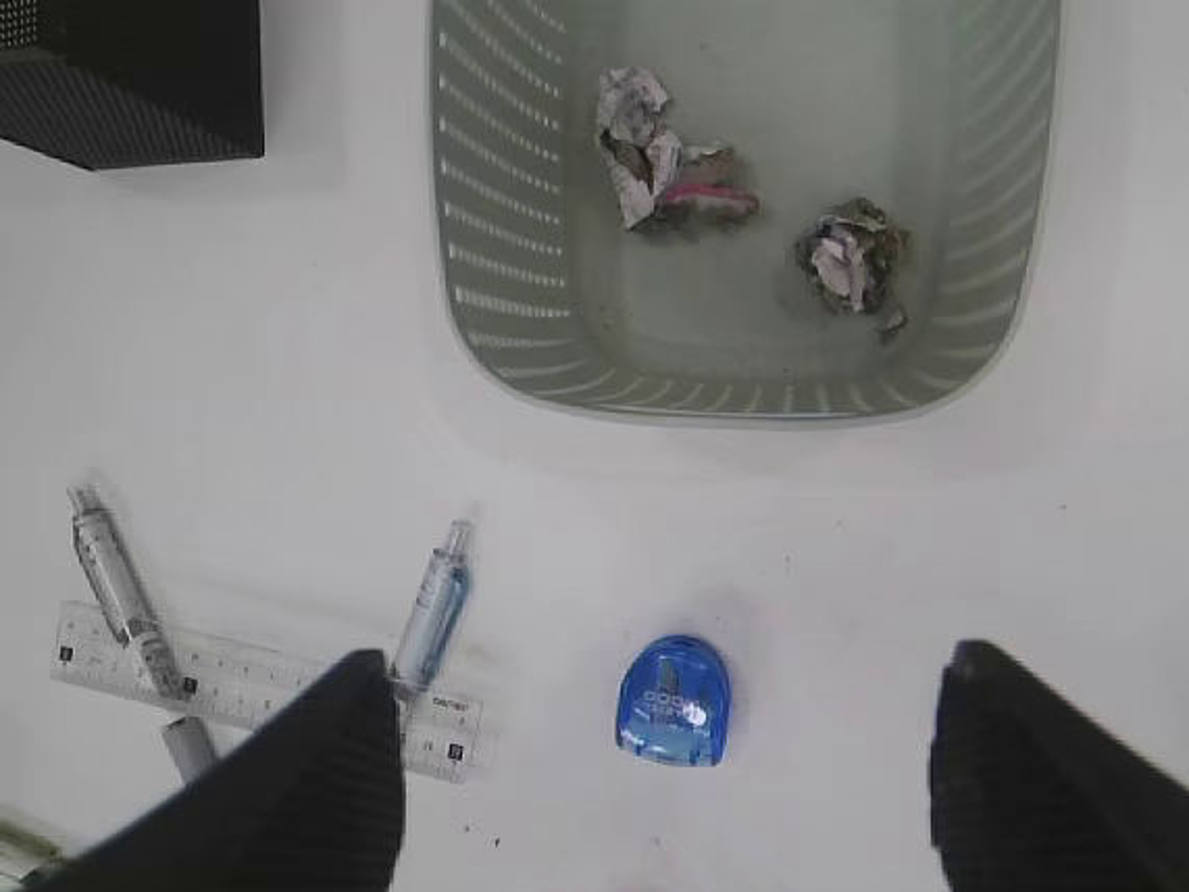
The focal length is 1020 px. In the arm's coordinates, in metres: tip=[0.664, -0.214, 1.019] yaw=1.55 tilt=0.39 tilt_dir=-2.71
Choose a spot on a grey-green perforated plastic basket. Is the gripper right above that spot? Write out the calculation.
Grey-green perforated plastic basket: at (913, 105)
Spot straight below the gripper: (768, 483)
Error right in the image: about 0.045 m
Error up in the image: about 0.123 m
Image right, in the arm's axes = (cos(yaw), sin(yaw)) = (cos(1.55), sin(1.55)) = (0.021, 1.000)
Image up, in the arm's axes = (-sin(yaw), cos(yaw)) = (-1.000, 0.021)
Move = error right * image right + error up * image up = 0.045 * (0.021, 1.000) + 0.123 * (-1.000, 0.021) = (-0.122, 0.048) m
Target = tip + move = (0.664, -0.214) + (-0.122, 0.048) = (0.542, -0.166) m
Length of the move = sqrt((-0.122)^2 + 0.048^2) = 0.131 m
Lined up (within 0.02 m)? 0.131 >= 0.02, so no
